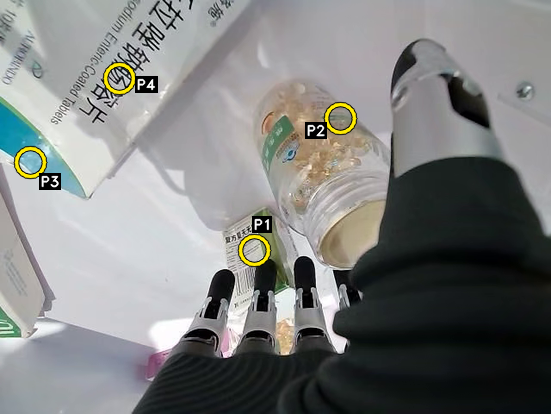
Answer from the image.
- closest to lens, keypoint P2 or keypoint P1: keypoint P2
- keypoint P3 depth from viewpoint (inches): 4.3
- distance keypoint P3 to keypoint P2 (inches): 5.2
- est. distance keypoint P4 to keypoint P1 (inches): 4.8
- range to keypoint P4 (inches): 3.8
